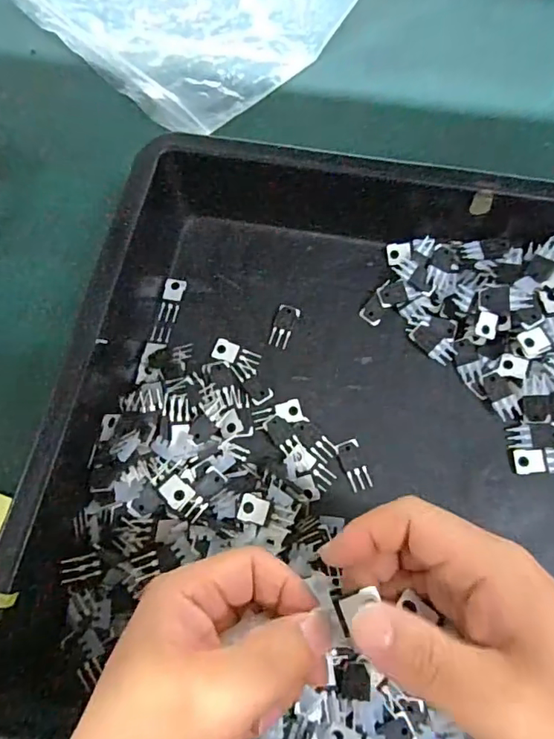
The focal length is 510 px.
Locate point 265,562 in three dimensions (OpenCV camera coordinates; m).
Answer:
(-0.005, 0.086, 0.230)

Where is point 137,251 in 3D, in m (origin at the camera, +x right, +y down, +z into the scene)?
(-0.107, -0.091, 0.393)

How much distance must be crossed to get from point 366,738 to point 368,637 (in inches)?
5.56

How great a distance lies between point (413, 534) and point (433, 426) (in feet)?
0.496

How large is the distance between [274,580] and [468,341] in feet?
0.728

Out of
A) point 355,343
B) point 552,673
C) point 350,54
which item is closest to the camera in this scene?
point 552,673

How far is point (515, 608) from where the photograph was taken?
0.186 m

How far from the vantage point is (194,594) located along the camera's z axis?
0.213m

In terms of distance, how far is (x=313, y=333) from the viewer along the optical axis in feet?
1.236

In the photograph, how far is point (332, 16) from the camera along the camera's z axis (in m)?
0.480

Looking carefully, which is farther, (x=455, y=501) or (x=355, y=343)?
(x=355, y=343)

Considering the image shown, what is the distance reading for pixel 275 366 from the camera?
367 mm

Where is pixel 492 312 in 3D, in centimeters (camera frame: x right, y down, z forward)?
(14.7, -3.9, 34.7)

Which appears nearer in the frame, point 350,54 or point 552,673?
point 552,673

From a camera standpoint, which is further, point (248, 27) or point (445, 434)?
point (248, 27)

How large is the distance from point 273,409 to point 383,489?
0.295 feet

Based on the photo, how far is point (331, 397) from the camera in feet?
1.184

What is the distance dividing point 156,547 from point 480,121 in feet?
1.429

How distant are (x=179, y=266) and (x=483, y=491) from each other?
0.888 ft

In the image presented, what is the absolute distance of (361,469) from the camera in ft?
1.125

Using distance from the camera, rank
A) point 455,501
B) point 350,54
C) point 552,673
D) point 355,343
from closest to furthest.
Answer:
1. point 552,673
2. point 455,501
3. point 355,343
4. point 350,54

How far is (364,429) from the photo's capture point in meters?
0.353

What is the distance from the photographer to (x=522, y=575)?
19.0 cm
